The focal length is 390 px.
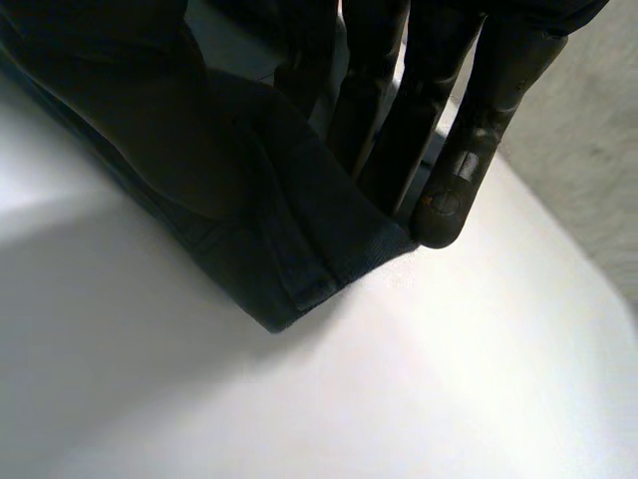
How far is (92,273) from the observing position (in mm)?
132

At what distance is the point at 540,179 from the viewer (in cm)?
63.6

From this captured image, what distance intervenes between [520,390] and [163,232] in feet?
0.776

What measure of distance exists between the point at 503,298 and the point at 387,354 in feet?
0.542

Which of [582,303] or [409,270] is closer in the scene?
[409,270]

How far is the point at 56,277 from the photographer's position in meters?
0.125

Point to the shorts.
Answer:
(289, 259)

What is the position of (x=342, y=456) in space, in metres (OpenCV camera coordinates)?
(0.010, 0.084, 0.150)

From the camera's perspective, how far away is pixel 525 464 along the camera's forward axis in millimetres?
212

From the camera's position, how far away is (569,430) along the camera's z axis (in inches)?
10.26

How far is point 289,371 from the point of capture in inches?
6.07

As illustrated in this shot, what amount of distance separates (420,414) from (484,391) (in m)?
0.064

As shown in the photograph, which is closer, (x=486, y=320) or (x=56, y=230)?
(x=56, y=230)

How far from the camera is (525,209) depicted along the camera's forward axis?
0.552 metres

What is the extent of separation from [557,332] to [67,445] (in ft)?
1.221

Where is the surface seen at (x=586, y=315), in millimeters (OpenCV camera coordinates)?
(300, 88, 431)

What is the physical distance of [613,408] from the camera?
327 millimetres

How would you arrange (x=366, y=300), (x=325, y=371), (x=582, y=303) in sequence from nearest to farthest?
(x=325, y=371) < (x=366, y=300) < (x=582, y=303)
